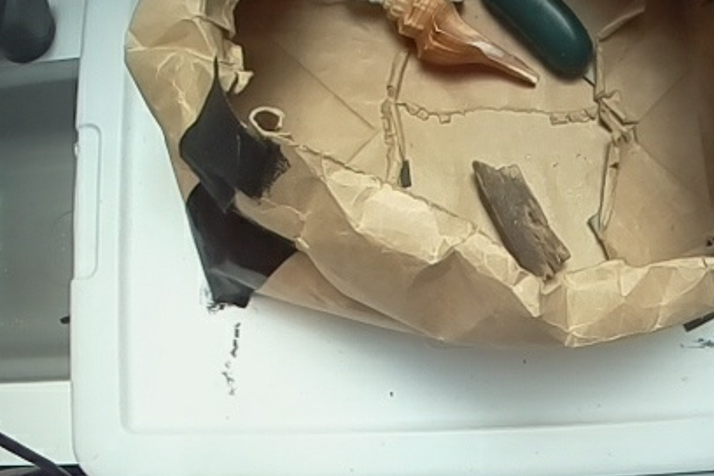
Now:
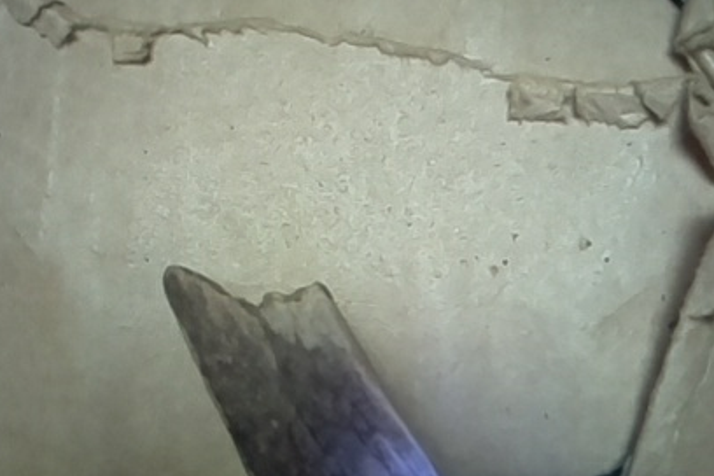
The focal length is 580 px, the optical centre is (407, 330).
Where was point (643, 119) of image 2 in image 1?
[588, 119]
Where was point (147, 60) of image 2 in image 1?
[449, 121]
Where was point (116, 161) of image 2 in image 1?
[445, 149]
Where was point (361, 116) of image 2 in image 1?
[510, 129]
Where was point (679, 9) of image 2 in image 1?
[594, 87]
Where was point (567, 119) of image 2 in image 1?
[568, 122]
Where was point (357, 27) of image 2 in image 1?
[505, 105]
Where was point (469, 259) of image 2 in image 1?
[547, 164]
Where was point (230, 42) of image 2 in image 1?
[471, 114]
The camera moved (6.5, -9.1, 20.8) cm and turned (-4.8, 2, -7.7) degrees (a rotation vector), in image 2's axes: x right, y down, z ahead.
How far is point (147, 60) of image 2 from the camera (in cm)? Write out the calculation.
Match in image 1: (449, 121)
Lens distortion: too large to triangulate
Estimated depth ≈ 8.1 cm
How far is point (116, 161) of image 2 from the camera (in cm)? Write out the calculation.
Match in image 1: (445, 149)
Lens distortion: too large to triangulate
Estimated depth ≈ 8.1 cm
